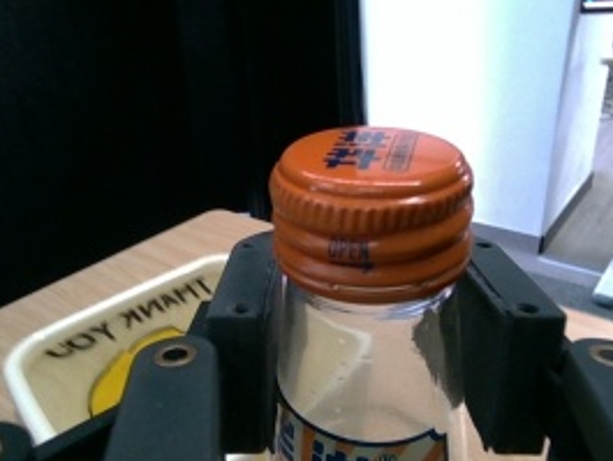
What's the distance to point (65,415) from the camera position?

30.6 cm

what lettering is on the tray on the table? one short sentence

It has THANK YOU in dark letters, appearing upside down.

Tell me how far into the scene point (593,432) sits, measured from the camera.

5.9 cm

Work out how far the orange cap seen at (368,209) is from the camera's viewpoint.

6.6 cm

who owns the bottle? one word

Unknown

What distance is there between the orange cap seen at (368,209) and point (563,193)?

209.1 cm

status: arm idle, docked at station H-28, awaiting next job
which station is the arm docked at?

Station H-28

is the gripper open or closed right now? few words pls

Partly open, around the bottle

